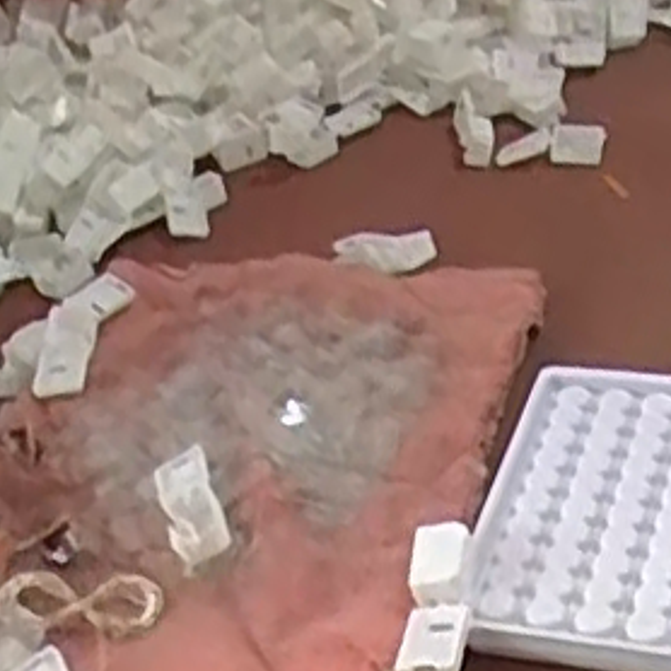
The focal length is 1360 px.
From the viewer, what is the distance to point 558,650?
0.413 metres

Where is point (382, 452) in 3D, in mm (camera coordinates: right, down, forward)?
(17, 43, 500)

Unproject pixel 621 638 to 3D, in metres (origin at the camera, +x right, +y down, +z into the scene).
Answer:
(0.086, 0.091, 0.405)

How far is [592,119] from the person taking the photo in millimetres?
691

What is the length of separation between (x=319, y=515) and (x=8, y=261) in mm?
262

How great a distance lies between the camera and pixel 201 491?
49.0 centimetres

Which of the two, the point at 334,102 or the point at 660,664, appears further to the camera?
the point at 334,102

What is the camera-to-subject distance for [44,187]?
700 millimetres

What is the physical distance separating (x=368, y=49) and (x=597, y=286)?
260 millimetres

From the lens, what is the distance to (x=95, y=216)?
694 mm

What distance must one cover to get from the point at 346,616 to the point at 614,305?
0.651 feet

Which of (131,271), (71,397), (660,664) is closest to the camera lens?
(660,664)

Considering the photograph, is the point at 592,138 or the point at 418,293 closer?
the point at 418,293

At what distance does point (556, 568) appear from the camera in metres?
0.435

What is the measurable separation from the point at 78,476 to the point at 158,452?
3.1 centimetres

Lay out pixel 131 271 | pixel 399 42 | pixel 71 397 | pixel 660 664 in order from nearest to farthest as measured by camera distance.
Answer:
1. pixel 660 664
2. pixel 71 397
3. pixel 131 271
4. pixel 399 42

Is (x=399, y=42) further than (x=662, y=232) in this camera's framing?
Yes

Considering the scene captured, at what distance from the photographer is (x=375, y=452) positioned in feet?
1.649

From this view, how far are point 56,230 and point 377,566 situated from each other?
0.325m

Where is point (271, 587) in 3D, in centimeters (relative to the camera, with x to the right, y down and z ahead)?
(-2.1, 8.3, 45.5)

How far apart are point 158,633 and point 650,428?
0.183m

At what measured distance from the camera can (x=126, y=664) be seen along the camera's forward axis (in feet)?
1.435

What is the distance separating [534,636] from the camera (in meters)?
0.413
